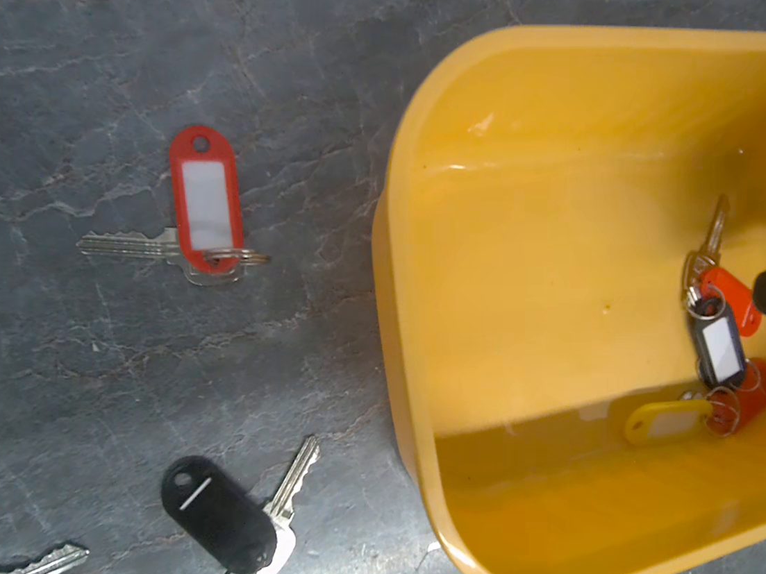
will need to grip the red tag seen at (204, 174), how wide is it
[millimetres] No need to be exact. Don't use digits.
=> Twenty-two millimetres
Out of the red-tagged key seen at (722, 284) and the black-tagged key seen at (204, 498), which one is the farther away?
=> The red-tagged key
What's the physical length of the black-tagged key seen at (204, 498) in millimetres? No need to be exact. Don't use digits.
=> Fifty millimetres
